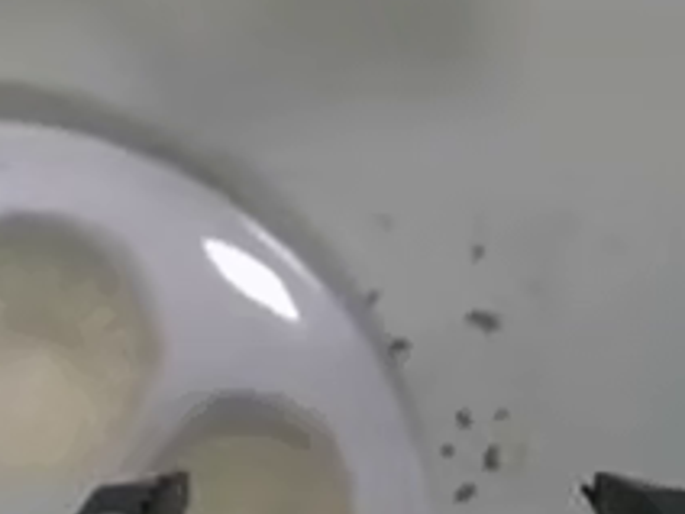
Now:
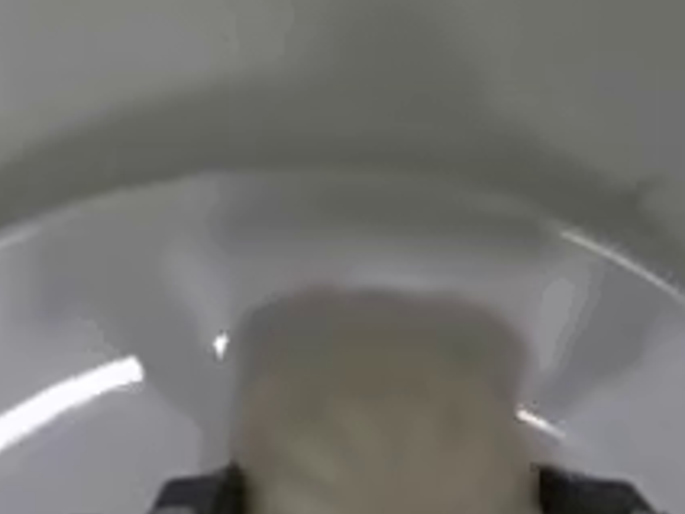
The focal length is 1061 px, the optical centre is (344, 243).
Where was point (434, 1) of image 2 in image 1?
[75, 41]
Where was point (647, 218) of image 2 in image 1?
[220, 182]
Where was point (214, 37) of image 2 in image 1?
out of view
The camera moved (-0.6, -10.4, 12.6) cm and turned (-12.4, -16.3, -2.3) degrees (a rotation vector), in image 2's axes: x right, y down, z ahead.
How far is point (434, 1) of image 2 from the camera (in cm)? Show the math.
Match in image 1: (75, 41)
Lens distortion: small
Without the rotation = (75, 41) rotated by (12.4, 16.3, 2.3) degrees = (389, -207)
Shift in y = -207 - 1 = -208 px
Pixels from centre = -207 - 243 = -450 px
Depth = (focal length * move down - pixels from centre * move ahead) / shift = (1061 * (-10.4) - (-450) * 12.6) / (-208) = (-11034.4 - (-5670)) / (-208) = -5364.4 / (-208) = 25.8 cm
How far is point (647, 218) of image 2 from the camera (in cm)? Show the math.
Match in image 1: (220, 182)
Lens distortion: small
Without the rotation = (220, 182) rotated by (12.4, 16.3, 2.3) degrees = (534, -57)
Shift in y = -57 - 218 = -275 px
Pixels from centre = -57 - 243 = -300 px
Depth = (focal length * move down - pixels from centre * move ahead) / shift = (1061 * (-10.4) - (-300) * 12.6) / (-275) = (-11034.4 - (-3780)) / (-275) = -7254.4 / (-275) = 26.4 cm
